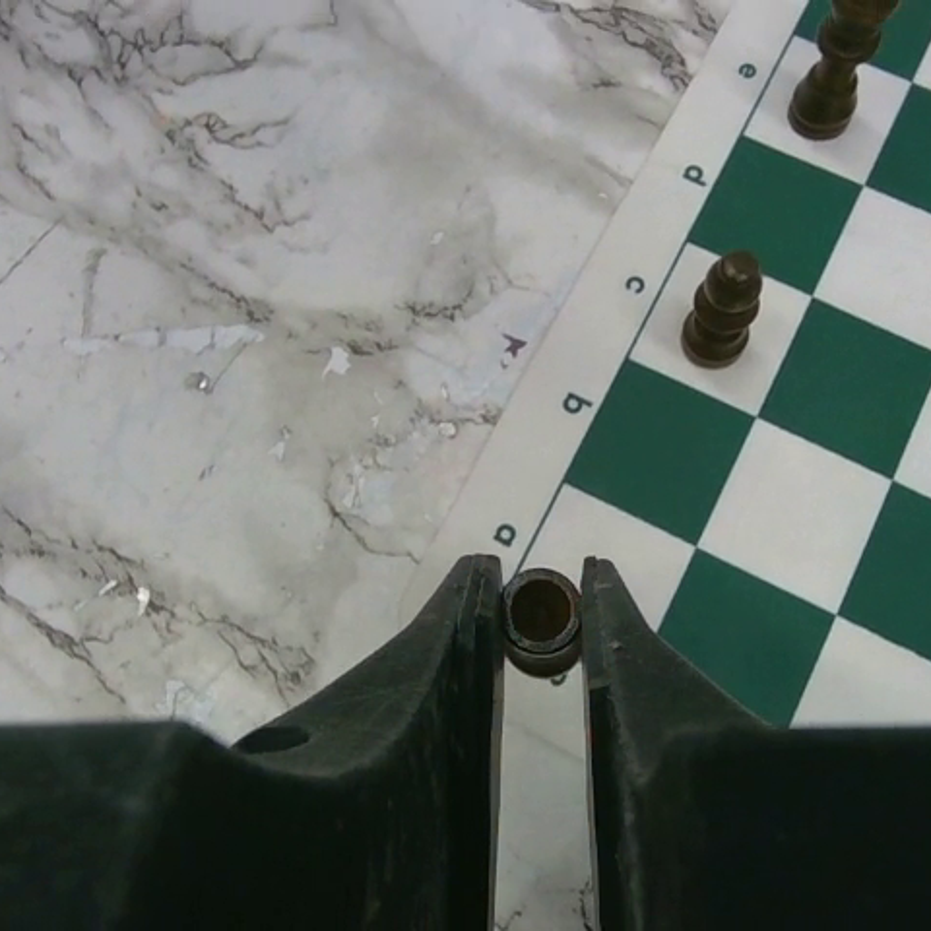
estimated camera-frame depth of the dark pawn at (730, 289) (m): 0.18
